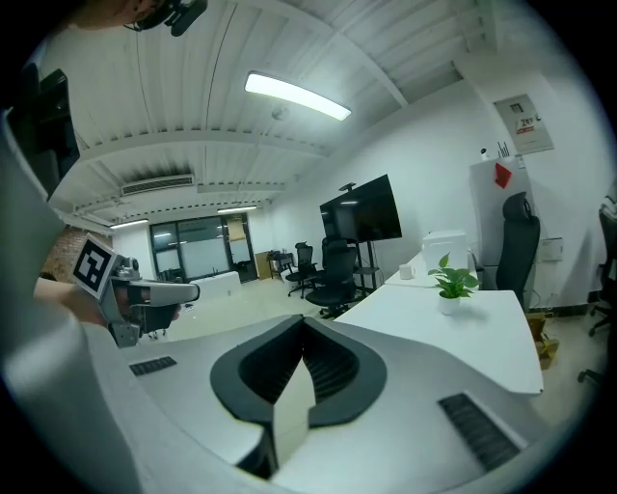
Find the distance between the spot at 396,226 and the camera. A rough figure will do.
141 cm
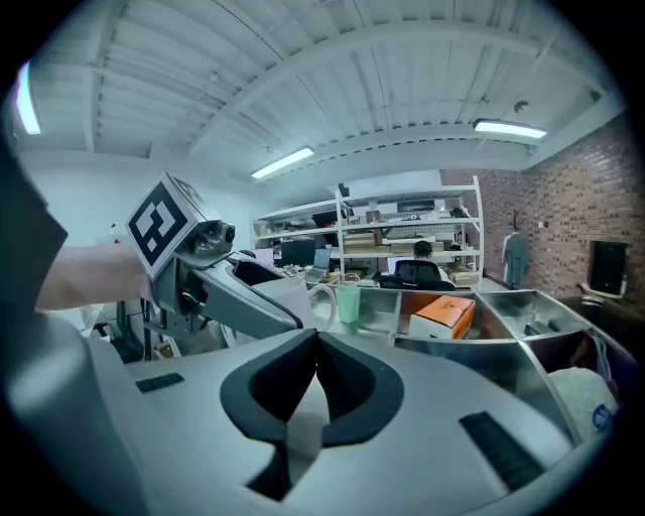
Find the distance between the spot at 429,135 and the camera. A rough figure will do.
155 cm
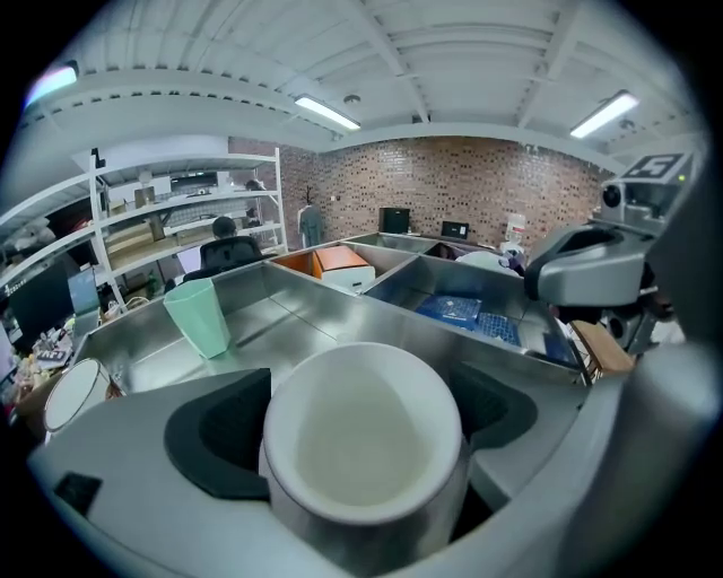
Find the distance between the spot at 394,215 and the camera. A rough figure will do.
252 cm
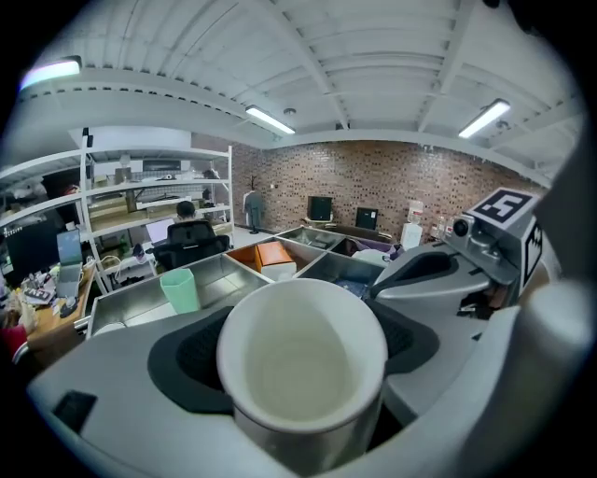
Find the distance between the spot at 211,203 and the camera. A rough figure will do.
189 cm
